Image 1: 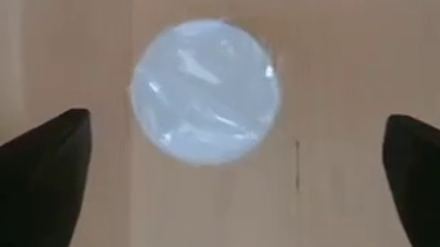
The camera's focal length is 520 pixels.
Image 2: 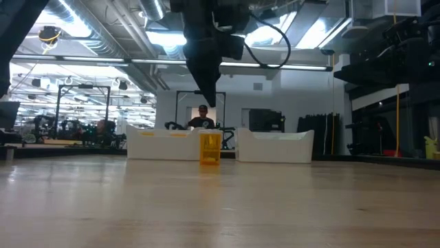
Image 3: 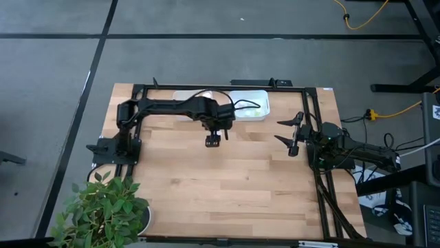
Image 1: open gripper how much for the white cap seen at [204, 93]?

Roughly 4.4 cm.

